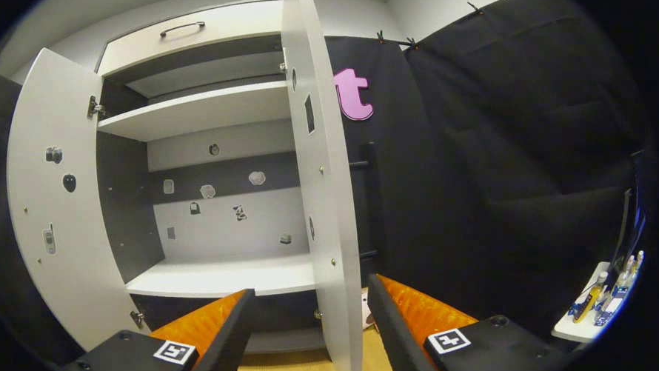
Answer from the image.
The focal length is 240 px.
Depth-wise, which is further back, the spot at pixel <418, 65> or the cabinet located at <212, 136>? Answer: Out of the spot at pixel <418, 65> and the cabinet located at <212, 136>, the one further from the camera is the spot at pixel <418, 65>.
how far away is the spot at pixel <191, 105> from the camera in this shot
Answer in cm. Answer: From where the picture was taken, the spot at pixel <191, 105> is about 40.2 cm away.
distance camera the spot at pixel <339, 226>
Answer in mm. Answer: Measured from the camera, the spot at pixel <339, 226> is 183 mm away.
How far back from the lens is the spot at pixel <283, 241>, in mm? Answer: Seen from the camera, the spot at pixel <283, 241> lies at a depth of 771 mm.
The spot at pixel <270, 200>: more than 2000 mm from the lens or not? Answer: No.
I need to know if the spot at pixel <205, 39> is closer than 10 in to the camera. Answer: No.
